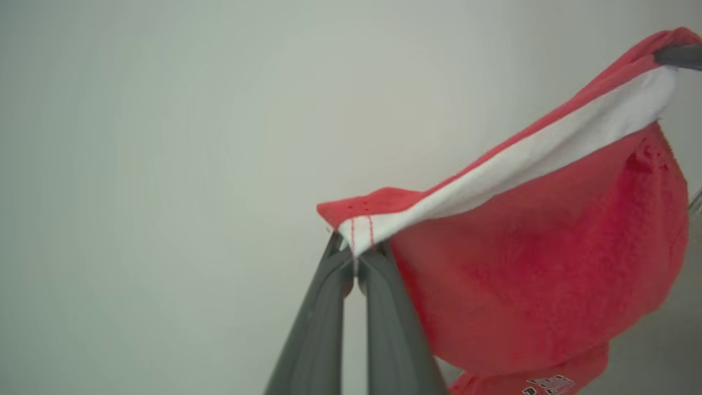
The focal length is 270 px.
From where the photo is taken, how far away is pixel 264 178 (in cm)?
28.5

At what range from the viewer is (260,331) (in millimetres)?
293

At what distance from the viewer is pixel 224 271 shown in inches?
10.84

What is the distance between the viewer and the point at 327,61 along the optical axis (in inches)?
12.30

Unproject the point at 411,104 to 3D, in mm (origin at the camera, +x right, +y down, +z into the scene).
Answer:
(99, -136, 426)

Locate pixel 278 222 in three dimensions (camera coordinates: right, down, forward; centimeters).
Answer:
(-7.6, 3.6, 29.2)

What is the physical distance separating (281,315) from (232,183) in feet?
0.51

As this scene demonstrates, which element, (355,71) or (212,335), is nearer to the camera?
(212,335)

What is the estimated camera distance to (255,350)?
29.2cm

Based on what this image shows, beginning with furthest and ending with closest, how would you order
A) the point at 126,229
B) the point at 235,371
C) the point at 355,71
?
the point at 355,71 > the point at 235,371 > the point at 126,229

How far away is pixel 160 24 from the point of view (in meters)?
0.27

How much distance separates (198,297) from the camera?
268 mm

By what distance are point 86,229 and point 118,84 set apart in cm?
13.8

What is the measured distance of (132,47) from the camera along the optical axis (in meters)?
0.26

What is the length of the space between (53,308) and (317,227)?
0.833 ft

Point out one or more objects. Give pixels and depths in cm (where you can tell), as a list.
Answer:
- plain pale wall (165, 165): 25.3 cm
- red garment (537, 274)

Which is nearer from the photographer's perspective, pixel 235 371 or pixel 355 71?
pixel 235 371

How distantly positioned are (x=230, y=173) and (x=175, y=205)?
2.33 inches
